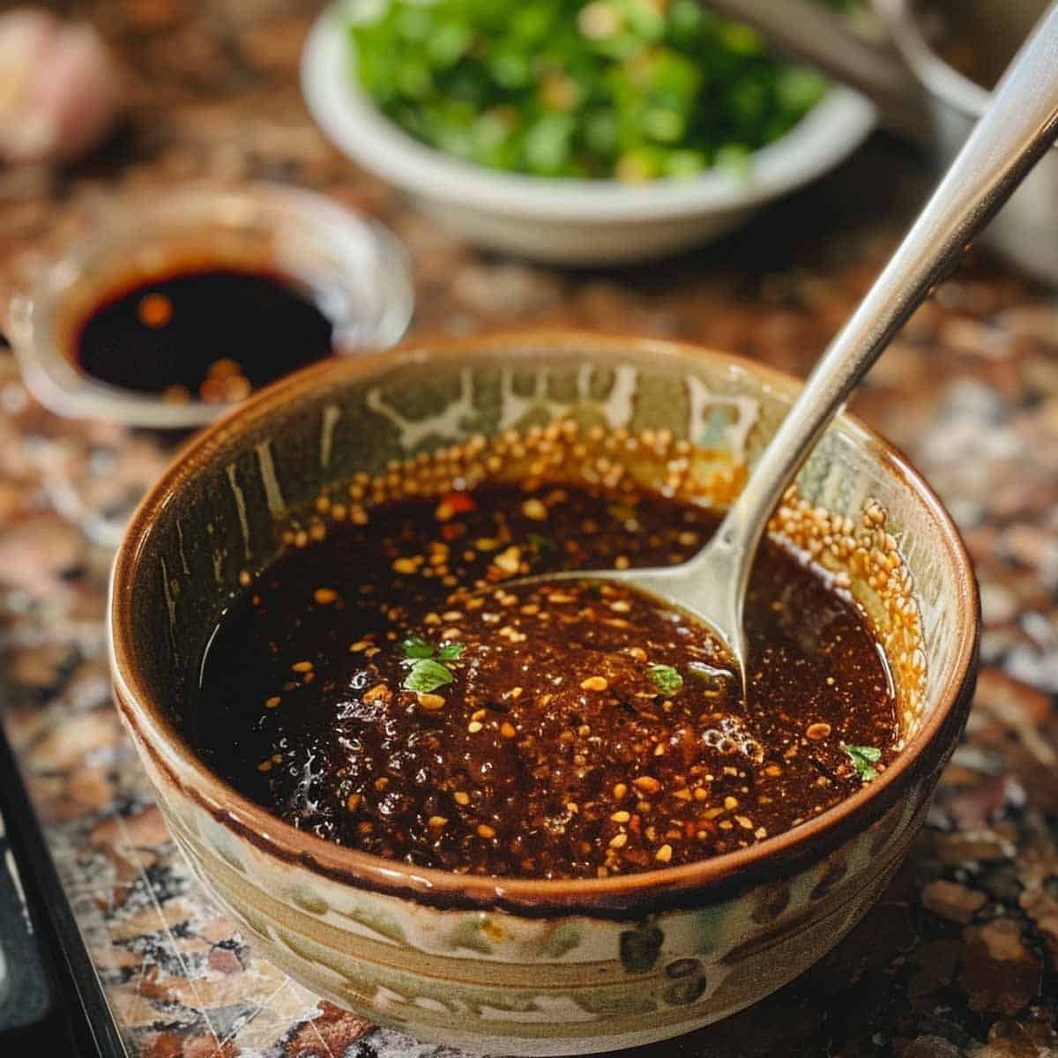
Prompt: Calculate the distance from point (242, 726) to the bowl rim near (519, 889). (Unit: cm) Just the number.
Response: 8.0

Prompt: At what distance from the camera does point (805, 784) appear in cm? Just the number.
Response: 32.0

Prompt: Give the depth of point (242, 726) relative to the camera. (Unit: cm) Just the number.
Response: 33.5

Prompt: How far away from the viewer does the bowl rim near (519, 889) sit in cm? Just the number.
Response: 27.1

